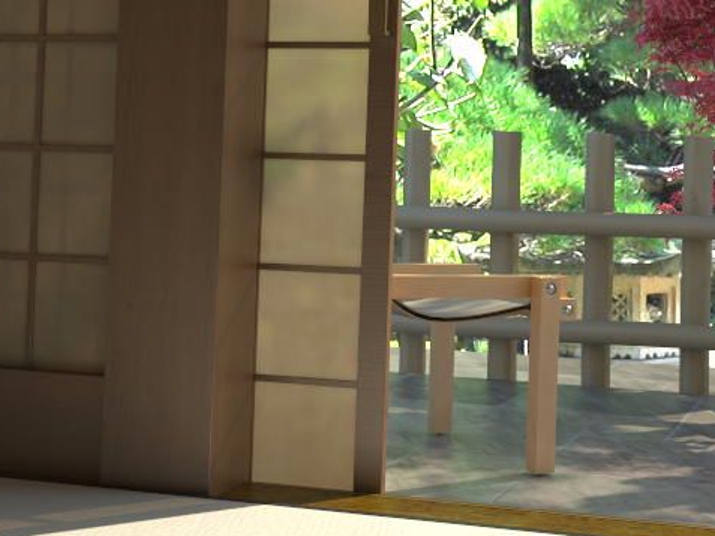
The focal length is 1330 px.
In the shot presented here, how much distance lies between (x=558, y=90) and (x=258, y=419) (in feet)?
20.1

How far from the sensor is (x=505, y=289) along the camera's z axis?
3.61 meters

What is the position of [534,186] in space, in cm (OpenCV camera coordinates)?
(118, -54, 883)

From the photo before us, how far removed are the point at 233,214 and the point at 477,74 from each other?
6.12m

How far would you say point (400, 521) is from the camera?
266cm

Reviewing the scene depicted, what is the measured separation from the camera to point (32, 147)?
3.12 meters

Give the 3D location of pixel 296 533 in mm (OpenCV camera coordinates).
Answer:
(-111, 496, 2563)

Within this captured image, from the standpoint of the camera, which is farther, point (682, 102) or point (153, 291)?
point (682, 102)

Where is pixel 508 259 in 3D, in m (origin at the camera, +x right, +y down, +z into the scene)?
(0.63, -0.03, 5.48)

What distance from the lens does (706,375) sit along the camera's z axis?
17.1 feet

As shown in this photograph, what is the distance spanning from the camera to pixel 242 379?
300 centimetres

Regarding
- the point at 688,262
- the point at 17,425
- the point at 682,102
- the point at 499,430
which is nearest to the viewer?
the point at 17,425

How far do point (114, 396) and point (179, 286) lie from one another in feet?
0.92

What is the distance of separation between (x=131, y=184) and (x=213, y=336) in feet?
1.23

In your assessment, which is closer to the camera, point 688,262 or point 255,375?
point 255,375

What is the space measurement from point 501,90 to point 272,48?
595cm

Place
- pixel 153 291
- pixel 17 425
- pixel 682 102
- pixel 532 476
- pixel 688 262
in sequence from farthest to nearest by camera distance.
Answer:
pixel 682 102 > pixel 688 262 > pixel 532 476 > pixel 17 425 > pixel 153 291

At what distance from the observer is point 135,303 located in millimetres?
2933

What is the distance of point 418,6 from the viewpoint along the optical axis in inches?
347

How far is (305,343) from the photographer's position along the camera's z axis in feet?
9.89

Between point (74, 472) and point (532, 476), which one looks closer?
point (74, 472)

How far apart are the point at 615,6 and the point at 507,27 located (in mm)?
738

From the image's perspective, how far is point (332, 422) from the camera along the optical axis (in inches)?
118
